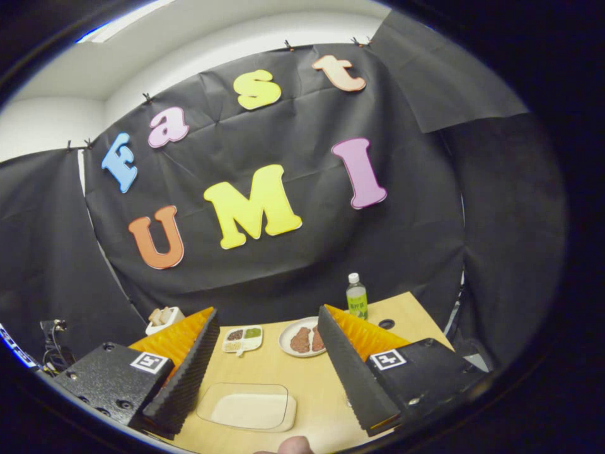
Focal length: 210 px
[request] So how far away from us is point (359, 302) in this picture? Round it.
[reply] Approx. 24 inches
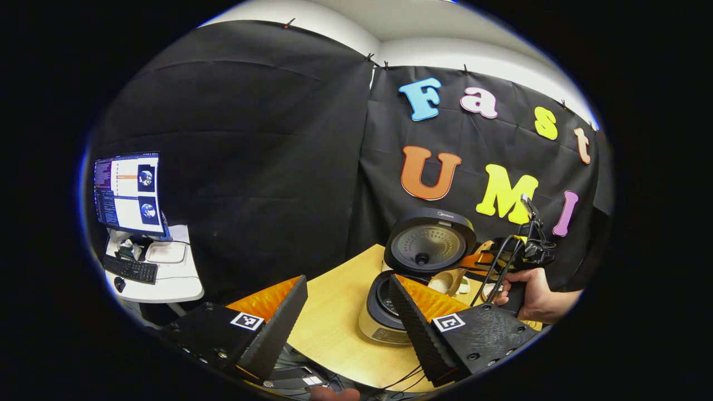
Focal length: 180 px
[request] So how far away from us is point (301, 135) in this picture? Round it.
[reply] Approx. 30 inches
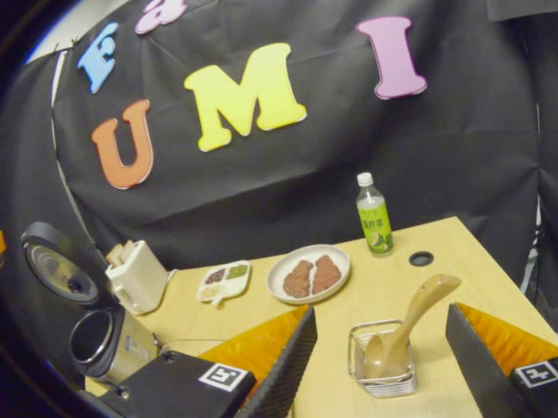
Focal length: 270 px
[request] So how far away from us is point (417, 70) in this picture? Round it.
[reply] Approx. 25 inches
